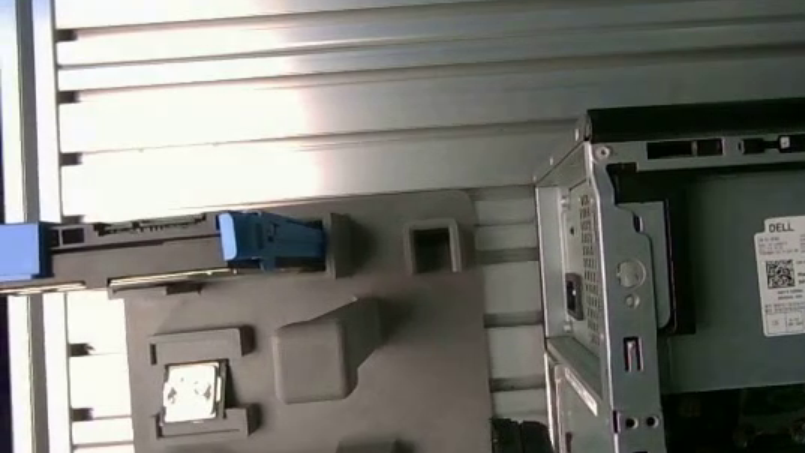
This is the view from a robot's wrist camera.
Can the hand, opened 0.06 m, get around the processor chip at (195,384)?
yes
